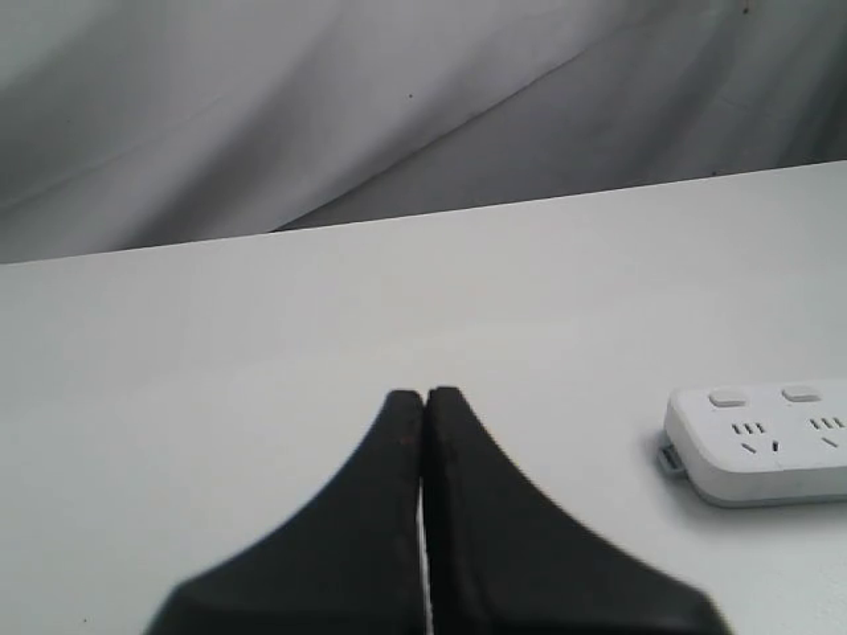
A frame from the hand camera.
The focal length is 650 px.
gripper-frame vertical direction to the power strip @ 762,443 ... down
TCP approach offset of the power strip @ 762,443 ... 18.6 centimetres
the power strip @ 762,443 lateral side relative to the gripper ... right
